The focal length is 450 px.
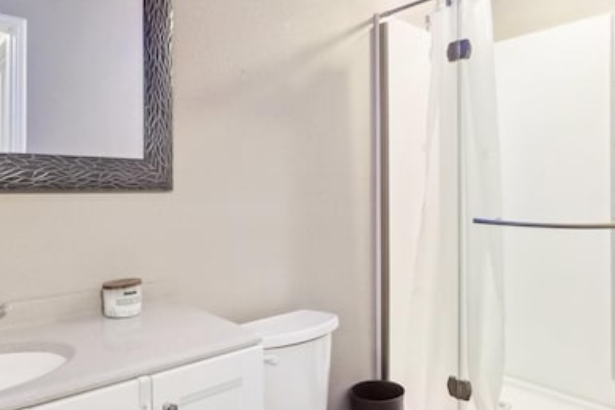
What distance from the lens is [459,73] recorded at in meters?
2.01

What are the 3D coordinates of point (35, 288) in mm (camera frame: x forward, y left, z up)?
(1230, 785, -241)

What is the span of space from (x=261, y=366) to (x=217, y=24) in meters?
1.22

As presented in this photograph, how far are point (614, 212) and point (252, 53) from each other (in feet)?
6.29

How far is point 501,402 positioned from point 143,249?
1.98 meters

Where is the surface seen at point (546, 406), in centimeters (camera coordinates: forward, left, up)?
(245, -121, -103)

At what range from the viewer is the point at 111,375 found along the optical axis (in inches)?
36.5

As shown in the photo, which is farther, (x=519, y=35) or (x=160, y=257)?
(x=519, y=35)

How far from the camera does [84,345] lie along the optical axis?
41.9 inches

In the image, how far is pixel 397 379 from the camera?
232 centimetres

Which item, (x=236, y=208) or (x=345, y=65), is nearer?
(x=236, y=208)

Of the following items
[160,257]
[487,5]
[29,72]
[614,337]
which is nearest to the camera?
[29,72]

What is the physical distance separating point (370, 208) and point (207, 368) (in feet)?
4.60

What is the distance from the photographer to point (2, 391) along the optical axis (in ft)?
2.67

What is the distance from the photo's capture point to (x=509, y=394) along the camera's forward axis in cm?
253

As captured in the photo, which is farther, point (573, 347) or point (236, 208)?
point (573, 347)

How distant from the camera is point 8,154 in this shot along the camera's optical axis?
1.18 m

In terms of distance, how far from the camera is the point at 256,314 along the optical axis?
5.91 feet

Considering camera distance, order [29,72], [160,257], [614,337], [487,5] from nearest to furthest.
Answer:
1. [29,72]
2. [160,257]
3. [487,5]
4. [614,337]

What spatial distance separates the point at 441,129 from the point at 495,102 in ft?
0.80

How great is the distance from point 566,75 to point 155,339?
2431 mm

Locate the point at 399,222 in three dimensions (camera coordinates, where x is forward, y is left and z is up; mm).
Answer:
(2376, -461, -88)

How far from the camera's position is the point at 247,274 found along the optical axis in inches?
69.8
